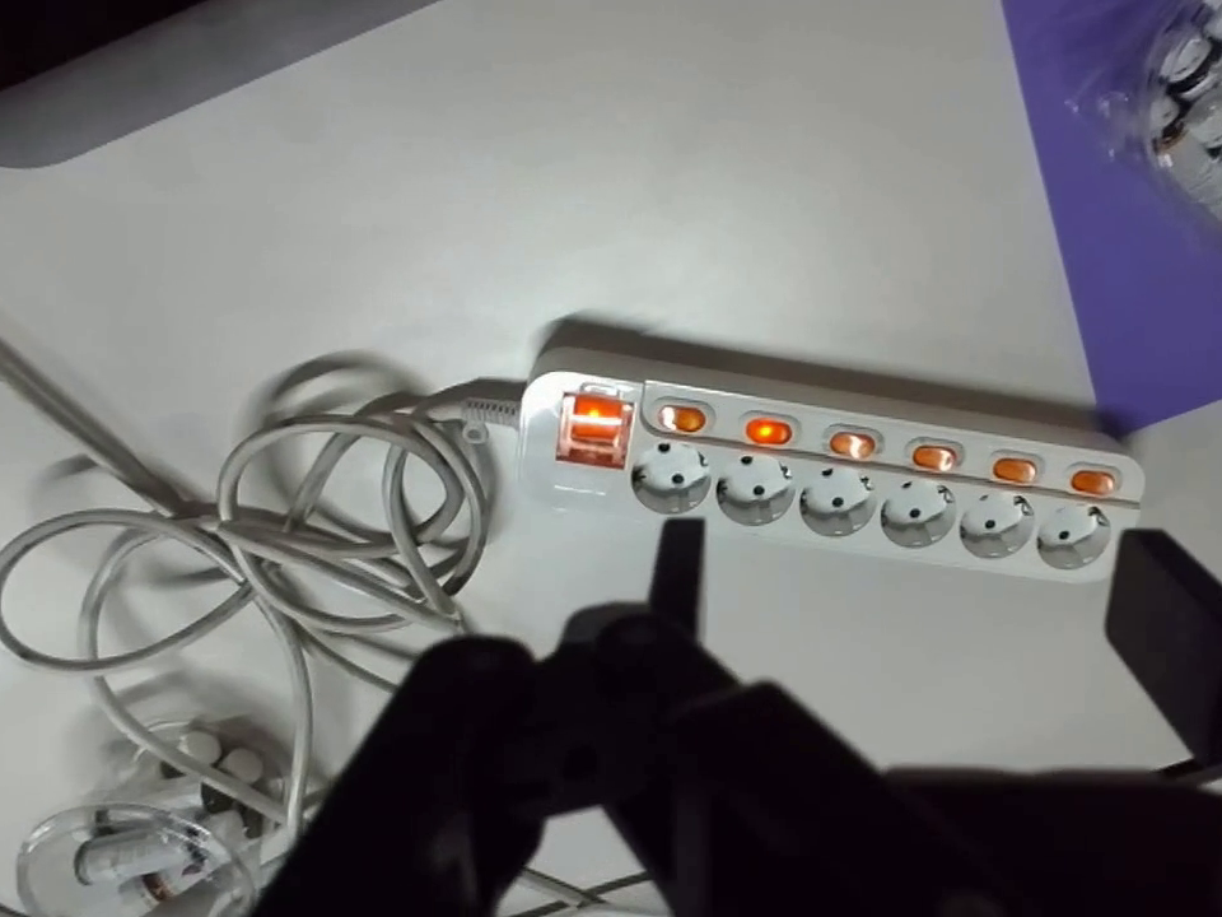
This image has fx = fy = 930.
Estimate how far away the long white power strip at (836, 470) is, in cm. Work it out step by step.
Actual size: about 31.4 cm
Edge pixels: (519, 421), (1136, 518)
Size in the image = sqrt((1136 - 519)^2 + (518 - 421)^2) = 625 px
Depth = focal length * actual size / size in the image = 930 * 31.4 / 625 = 46.7 cm
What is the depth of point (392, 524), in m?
0.483
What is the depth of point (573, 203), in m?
0.432
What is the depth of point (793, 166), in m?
0.432
